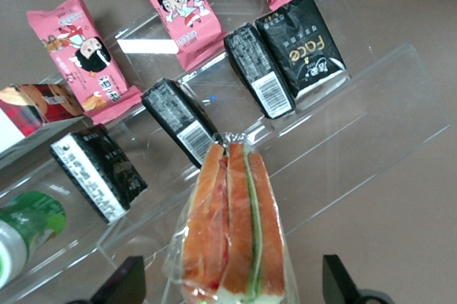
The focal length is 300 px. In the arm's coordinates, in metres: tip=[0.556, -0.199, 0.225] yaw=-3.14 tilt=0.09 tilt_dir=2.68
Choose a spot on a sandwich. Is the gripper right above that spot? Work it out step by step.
Sandwich: at (232, 233)
Where the gripper would land: (236, 258)
Error right in the image ≈ -0.002 m
Error up in the image ≈ 0.013 m
Image right, in the arm's axes = (cos(yaw), sin(yaw)) = (cos(-3.14), sin(-3.14)) = (-1.000, -0.002)
Image up, in the arm's axes = (-sin(yaw), cos(yaw)) = (0.002, -1.000)
Move = error right × image right + error up × image up = -0.002 × (-1.000, -0.002) + 0.013 × (0.002, -1.000) = (0.002, -0.013) m
Goal = tip + move = (0.556, -0.199) + (0.002, -0.013) = (0.558, -0.212) m
Distance to move = √(0.002² + (-0.013)²) = 0.013 m
Lined up (within 0.02 m)? 0.013 < 0.02, so yes
